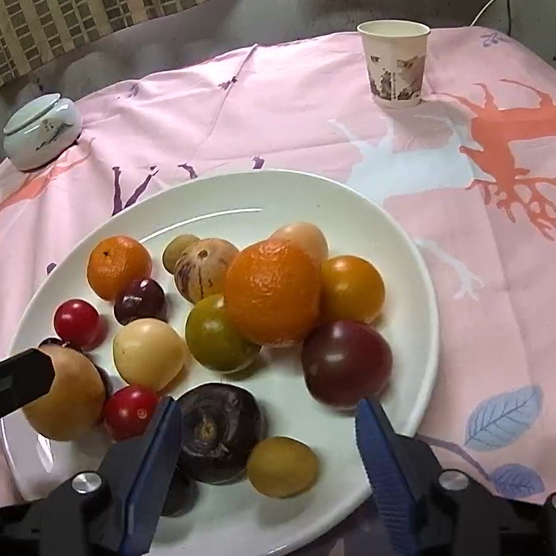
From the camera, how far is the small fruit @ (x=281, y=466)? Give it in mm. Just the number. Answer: 148
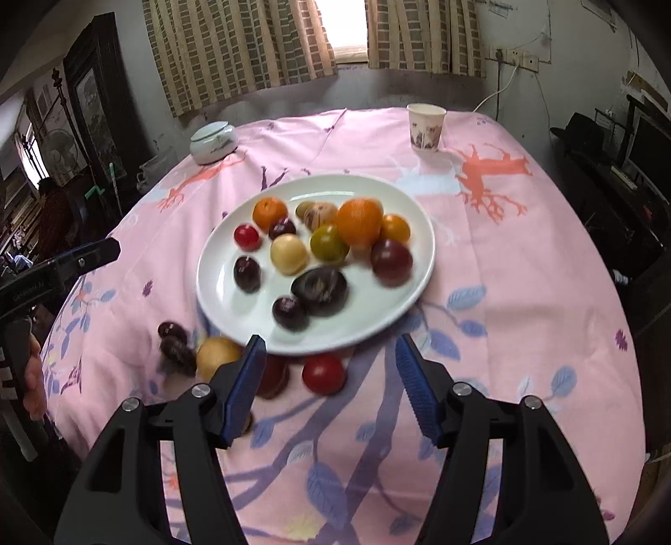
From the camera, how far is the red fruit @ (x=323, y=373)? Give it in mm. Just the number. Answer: 174
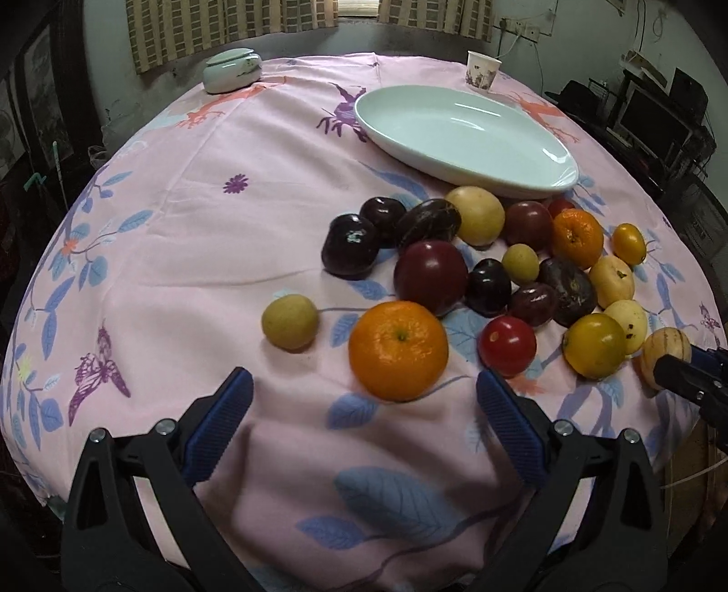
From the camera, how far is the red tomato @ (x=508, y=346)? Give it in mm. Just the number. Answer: 117
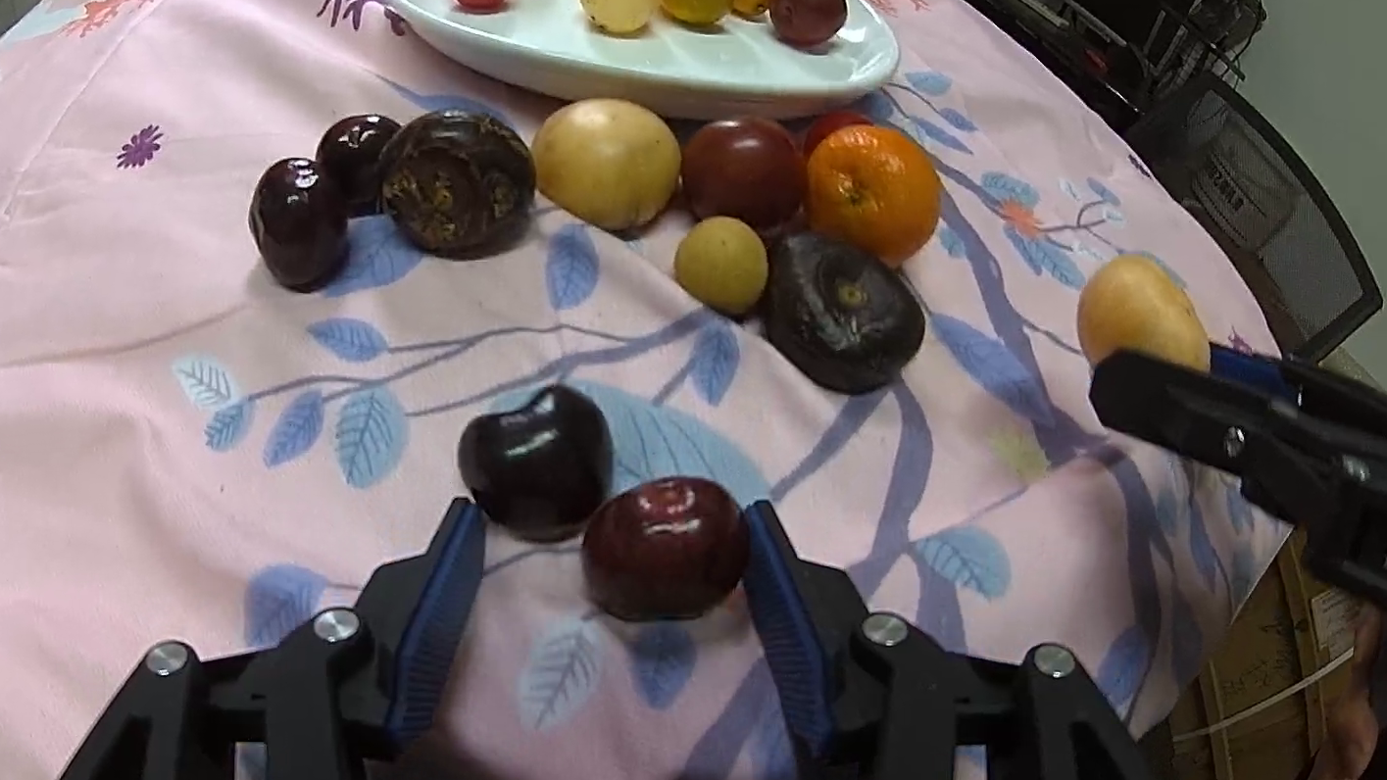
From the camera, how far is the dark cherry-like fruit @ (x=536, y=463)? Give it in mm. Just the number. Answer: 113
